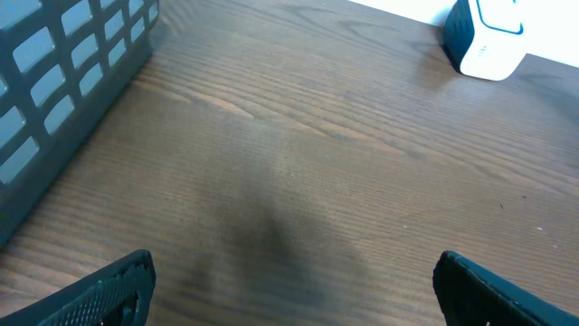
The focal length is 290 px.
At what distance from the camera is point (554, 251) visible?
26.3 cm

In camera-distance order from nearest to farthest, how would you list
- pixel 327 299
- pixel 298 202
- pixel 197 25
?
pixel 327 299 < pixel 298 202 < pixel 197 25

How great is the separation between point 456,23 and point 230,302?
1.618 ft

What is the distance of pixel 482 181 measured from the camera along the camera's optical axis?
0.30 m

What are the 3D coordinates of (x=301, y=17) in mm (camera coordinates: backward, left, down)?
(-426, -14, -212)

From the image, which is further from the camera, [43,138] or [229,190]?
[229,190]

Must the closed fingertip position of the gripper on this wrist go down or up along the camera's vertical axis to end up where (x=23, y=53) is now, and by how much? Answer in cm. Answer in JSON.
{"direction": "up", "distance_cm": 8.7}

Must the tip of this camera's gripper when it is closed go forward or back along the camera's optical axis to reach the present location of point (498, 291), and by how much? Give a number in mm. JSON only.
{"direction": "back", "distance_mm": 28}

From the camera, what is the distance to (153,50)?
0.31 metres

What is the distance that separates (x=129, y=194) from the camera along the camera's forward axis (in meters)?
0.21

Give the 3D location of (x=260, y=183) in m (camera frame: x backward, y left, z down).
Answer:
(-0.240, 0.026, 0.016)

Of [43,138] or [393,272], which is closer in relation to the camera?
[43,138]

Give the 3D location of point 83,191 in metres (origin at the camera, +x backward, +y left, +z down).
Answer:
(-0.204, 0.146, 0.019)

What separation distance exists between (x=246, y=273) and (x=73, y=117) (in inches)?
6.18

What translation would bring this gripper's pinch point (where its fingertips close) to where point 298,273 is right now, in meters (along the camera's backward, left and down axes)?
(-0.107, -0.006, 0.042)

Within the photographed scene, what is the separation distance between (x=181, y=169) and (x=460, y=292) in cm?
20.4

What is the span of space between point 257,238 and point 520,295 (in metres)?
0.17

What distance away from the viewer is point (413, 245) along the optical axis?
0.24 m

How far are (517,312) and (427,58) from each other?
0.45m

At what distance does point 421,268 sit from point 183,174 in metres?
0.20

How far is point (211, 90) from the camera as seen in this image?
29.4 centimetres

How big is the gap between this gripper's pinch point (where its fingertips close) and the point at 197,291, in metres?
0.11

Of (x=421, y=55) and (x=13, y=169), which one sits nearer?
(x=13, y=169)

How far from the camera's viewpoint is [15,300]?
16.0cm

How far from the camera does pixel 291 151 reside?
26.8cm

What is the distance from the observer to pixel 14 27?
131mm

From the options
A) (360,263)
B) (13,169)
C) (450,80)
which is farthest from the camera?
(450,80)
